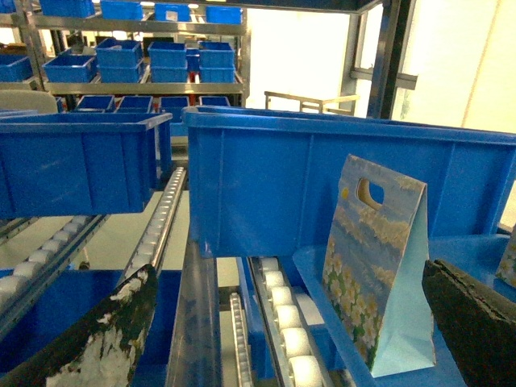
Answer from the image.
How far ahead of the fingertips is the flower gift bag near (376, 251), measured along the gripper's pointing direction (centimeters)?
Approximately 12.1 centimeters.
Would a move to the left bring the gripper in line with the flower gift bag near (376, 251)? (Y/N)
N
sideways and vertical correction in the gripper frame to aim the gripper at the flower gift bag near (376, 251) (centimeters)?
Right by 7.9 centimeters, down by 9.3 centimeters.
